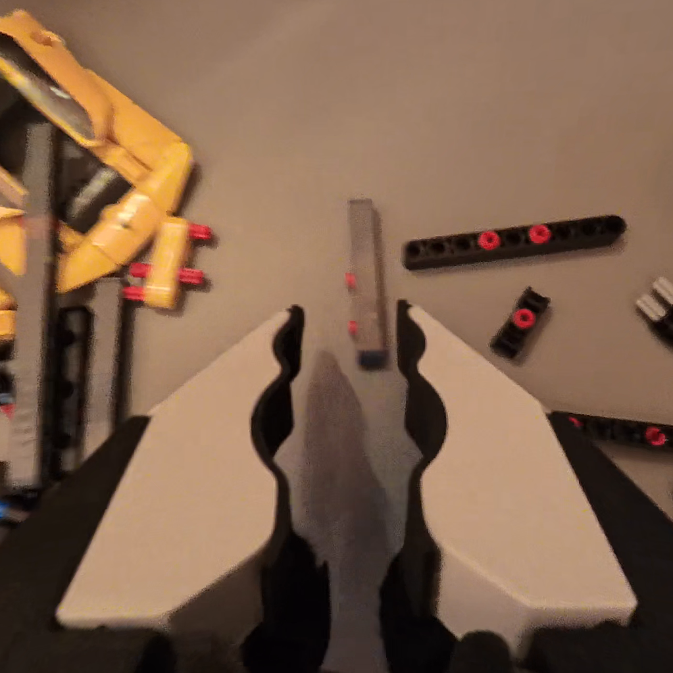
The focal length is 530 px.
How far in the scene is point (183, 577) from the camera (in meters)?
0.067

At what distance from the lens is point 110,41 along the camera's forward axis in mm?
209

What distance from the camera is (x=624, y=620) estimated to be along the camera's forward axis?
0.198 ft

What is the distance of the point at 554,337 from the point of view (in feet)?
0.545

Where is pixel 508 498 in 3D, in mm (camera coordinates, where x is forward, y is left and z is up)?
(76, -26, -24)

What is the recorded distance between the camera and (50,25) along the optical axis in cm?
21.3

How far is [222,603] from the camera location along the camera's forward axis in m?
0.065

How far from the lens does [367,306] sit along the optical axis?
167 mm

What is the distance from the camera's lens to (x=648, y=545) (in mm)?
69

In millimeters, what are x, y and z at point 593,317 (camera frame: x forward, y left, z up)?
(167, -83, 5)

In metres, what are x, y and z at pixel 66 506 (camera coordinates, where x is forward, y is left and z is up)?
(0.077, 0.039, -0.025)

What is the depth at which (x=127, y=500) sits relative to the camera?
0.255ft
